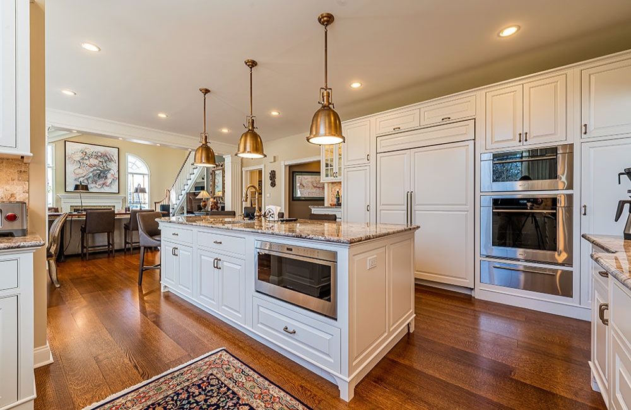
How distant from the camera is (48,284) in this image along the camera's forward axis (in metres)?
3.61

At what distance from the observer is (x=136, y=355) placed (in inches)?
77.5

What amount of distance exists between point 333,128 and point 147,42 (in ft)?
7.12

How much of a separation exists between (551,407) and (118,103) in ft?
19.5

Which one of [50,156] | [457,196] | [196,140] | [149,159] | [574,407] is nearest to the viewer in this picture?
[574,407]

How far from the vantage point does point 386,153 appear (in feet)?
12.5

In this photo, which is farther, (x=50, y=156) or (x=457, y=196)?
(x=50, y=156)

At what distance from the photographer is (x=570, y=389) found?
62.9 inches

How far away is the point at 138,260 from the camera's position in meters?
5.12

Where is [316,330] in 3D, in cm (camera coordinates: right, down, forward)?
(1, 79, 171)

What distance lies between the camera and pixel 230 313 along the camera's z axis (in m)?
2.33

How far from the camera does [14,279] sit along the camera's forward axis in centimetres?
133

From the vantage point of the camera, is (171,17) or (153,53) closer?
(171,17)

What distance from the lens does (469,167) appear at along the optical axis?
3.17 m

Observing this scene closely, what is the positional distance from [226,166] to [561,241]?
694 centimetres

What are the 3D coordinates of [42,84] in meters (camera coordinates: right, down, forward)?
(-1.86, -0.82, 1.86)

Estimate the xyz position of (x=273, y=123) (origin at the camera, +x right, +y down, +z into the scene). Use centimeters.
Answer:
(-85, -166, 555)

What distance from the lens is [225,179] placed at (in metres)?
7.56

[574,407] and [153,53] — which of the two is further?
[153,53]

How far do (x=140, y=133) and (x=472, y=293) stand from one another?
653 centimetres

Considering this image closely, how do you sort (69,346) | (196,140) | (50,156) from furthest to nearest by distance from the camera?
(50,156) > (196,140) > (69,346)

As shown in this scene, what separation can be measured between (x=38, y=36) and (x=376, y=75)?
10.2ft

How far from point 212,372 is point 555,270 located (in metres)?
3.20
